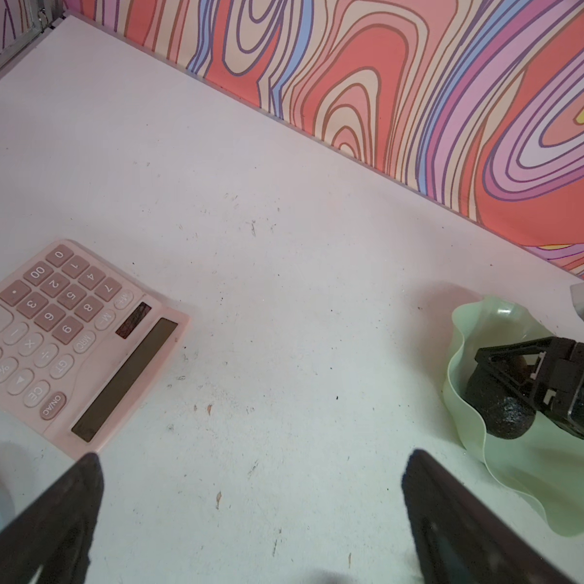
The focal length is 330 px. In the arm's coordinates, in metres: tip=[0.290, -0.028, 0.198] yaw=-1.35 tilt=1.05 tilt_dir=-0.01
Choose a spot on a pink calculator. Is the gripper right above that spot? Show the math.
Pink calculator: at (65, 343)
Where the gripper would land: (155, 489)
Offset right in the image ≈ -0.081 m
Offset up in the image ≈ 0.087 m
Image right, in the arm's axes = (cos(yaw), sin(yaw)) = (cos(-1.35), sin(-1.35)) = (0.219, -0.976)
Image up, in the arm's axes = (-sin(yaw), cos(yaw)) = (0.976, 0.219)
Move = offset right × image right + offset up × image up = -0.081 × (0.219, -0.976) + 0.087 × (0.976, 0.219) = (0.067, 0.098) m
New position = tip + move = (0.290, -0.028) + (0.067, 0.098) = (0.357, 0.070) m
Distance to move = √(0.067² + 0.098²) = 0.119 m
Lined up (within 0.02 m)? 0.119 ≥ 0.02, so no
